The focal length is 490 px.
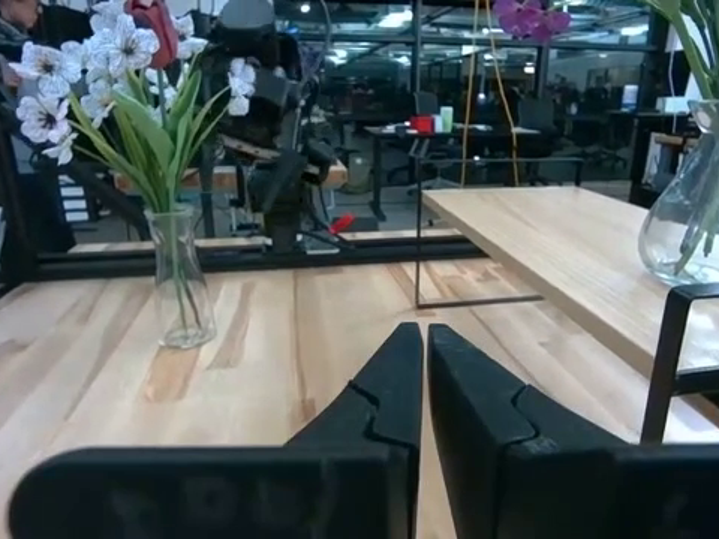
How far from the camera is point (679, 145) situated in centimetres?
300.0

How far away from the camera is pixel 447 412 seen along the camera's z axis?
3.25 inches

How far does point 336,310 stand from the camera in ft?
1.965

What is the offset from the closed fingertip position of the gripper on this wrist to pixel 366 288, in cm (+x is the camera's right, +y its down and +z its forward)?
(-0.7, 0.8, 55.7)

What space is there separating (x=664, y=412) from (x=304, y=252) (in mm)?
599

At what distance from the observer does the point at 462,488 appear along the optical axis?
0.076m

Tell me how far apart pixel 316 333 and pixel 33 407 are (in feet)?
0.853

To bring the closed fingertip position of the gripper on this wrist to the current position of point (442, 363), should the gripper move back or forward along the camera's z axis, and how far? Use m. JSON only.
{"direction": "back", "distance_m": 0.024}

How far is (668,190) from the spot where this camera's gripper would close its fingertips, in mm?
236

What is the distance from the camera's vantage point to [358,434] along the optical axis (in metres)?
0.061

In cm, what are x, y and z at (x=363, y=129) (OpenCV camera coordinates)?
(3.4, -112.4, 390.4)

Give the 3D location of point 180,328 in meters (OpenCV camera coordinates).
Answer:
(-0.186, 0.062, 0.522)

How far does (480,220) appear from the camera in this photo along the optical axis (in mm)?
419

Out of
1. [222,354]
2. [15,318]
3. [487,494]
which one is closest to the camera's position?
[487,494]

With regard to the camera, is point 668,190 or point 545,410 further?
point 668,190

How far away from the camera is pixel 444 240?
79.1 cm

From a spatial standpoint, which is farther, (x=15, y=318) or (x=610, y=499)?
(x=15, y=318)

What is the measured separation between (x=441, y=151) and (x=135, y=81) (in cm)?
346.7

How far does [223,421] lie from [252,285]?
30.5 cm

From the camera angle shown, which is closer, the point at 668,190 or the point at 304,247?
the point at 668,190

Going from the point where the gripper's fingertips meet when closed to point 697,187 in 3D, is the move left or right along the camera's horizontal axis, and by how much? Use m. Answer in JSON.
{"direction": "right", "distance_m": 0.167}

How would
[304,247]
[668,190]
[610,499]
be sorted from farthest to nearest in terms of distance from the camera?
[304,247] > [668,190] > [610,499]

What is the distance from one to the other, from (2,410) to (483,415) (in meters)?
0.481

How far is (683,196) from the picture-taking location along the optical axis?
0.259m

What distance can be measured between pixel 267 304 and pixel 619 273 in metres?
0.430

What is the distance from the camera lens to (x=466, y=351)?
3.48 inches

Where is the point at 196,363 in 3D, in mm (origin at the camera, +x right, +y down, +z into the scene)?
(-159, 92, 489)
